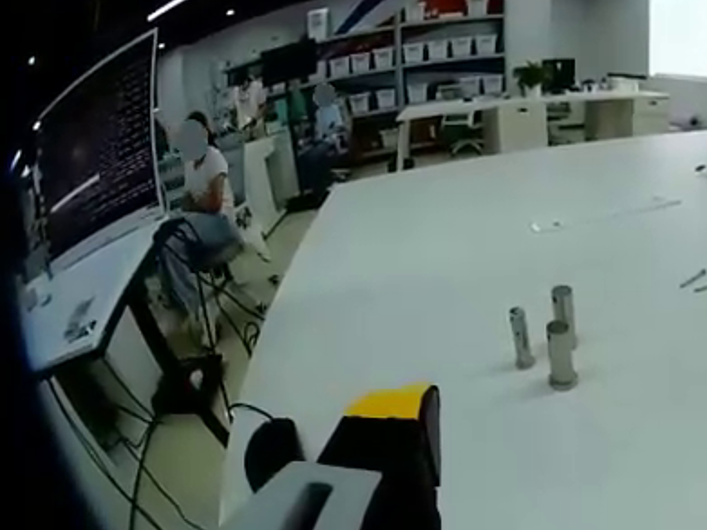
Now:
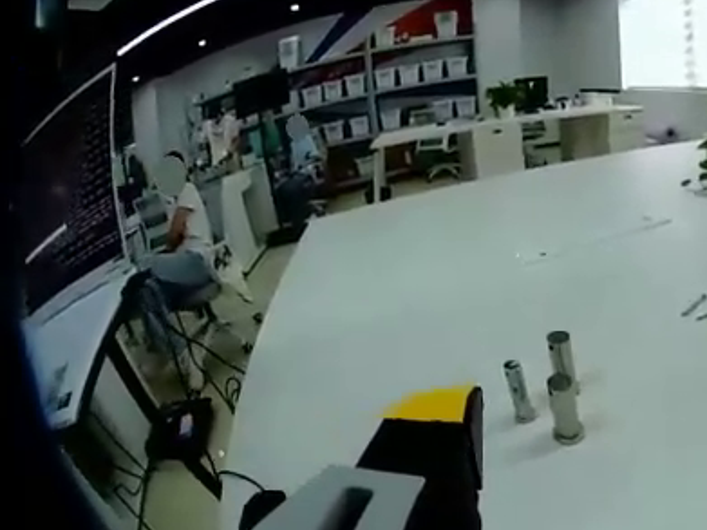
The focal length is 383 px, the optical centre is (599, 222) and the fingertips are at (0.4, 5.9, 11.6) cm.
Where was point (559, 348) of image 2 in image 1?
[562, 300]
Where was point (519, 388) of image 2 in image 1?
[522, 333]
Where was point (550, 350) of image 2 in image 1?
[553, 302]
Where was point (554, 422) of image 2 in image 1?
[550, 369]
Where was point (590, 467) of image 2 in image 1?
[579, 412]
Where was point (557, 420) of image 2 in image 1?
[553, 368]
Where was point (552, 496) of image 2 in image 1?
[541, 436]
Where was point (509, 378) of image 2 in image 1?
[513, 323]
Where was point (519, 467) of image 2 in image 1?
[513, 409]
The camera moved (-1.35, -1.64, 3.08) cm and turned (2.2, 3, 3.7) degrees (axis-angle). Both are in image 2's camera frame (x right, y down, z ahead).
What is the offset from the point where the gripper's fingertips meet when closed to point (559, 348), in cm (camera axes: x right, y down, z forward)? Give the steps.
Same point in image 1: (562, 300)
Lens distortion: too large to triangulate
Depth by eye ≈ 30.0 cm
Right of the camera ≈ -3.3 cm
Down from the camera ≈ 10.3 cm
From the fingertips = (right, down, depth) - fingertips = (-3.3, 10.3, 30.0) - (0.4, 5.9, 11.6) = (-3.7, 4.4, 18.4) cm
Between the fingers? no
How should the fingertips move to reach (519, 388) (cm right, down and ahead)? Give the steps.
Same point in image 1: (522, 333)
Lens distortion: too large to triangulate
Depth by eye ≈ 28.1 cm
Right of the camera ≈ -6.4 cm
Down from the camera ≈ 13.3 cm
From the fingertips = (right, down, depth) - fingertips = (-6.4, 13.3, 28.1) - (0.4, 5.9, 11.6) = (-6.8, 7.4, 16.5) cm
Between the fingers? no
